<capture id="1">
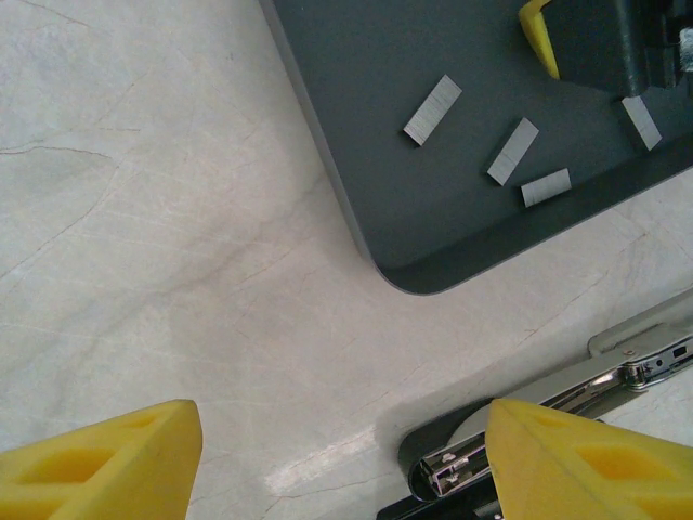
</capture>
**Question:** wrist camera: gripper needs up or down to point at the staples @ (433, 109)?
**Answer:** up

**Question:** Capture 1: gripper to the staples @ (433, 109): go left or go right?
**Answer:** right

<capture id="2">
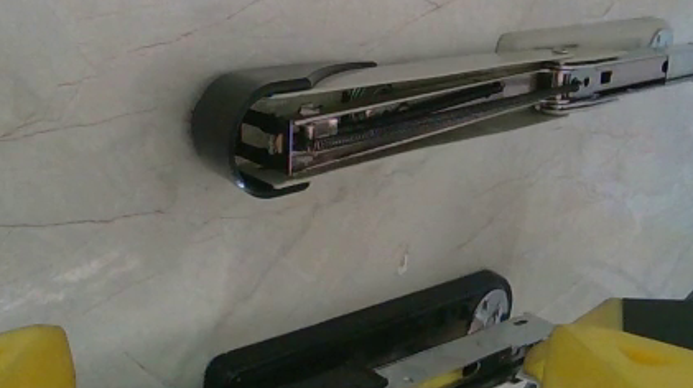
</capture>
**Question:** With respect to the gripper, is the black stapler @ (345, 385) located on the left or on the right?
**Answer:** right

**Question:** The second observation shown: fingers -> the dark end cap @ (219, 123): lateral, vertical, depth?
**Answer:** 20 mm left, 5 mm up, 67 mm forward

